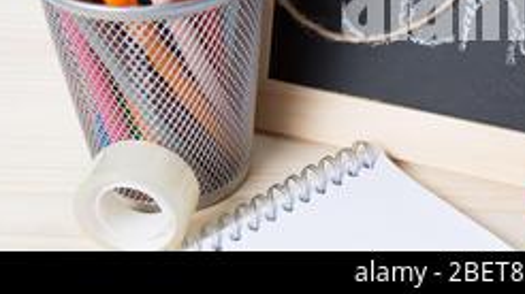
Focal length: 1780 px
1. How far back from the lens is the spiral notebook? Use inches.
Roughly 26.2 in from the viewpoint.
